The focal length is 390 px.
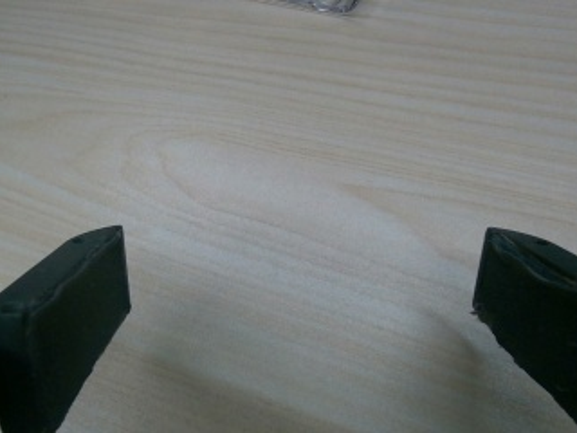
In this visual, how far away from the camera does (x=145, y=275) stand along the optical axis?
119 mm

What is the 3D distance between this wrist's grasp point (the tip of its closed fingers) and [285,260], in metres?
0.01

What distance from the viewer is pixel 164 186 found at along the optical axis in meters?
0.14

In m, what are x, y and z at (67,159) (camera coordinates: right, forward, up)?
(-0.084, 0.144, 0.022)

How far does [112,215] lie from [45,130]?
5.5 centimetres

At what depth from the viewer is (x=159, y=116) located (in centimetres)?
15.5

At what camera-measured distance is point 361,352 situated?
10.8 cm

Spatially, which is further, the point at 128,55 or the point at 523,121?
the point at 128,55

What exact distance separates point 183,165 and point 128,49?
79 millimetres

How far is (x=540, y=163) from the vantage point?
14.1cm

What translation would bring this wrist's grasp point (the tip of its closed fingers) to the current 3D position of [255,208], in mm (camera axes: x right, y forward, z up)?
(-13, 19, 9)

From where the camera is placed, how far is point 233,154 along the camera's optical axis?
0.473 feet

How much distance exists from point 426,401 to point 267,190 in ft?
0.26

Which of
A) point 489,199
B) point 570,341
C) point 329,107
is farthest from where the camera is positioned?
point 329,107

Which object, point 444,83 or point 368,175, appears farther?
point 444,83

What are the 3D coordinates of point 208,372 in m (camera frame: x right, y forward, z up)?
(-0.022, 0.104, -0.042)

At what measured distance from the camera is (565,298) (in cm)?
6.7

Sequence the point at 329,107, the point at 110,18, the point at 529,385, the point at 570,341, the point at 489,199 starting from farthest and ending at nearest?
the point at 110,18 → the point at 329,107 → the point at 489,199 → the point at 529,385 → the point at 570,341

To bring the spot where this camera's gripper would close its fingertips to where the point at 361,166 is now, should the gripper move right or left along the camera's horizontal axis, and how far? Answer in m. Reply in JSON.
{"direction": "right", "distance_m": 0.024}

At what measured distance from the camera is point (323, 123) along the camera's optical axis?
0.15 meters

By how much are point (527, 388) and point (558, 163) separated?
80 mm

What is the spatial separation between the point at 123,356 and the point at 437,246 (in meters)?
0.10

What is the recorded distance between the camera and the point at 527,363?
7.7 cm

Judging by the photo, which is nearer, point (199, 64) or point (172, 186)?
point (172, 186)

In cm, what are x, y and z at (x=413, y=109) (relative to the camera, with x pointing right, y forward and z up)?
(4.9, 15.6, 4.2)

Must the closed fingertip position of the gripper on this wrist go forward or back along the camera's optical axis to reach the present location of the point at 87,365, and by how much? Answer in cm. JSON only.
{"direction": "back", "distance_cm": 4.1}
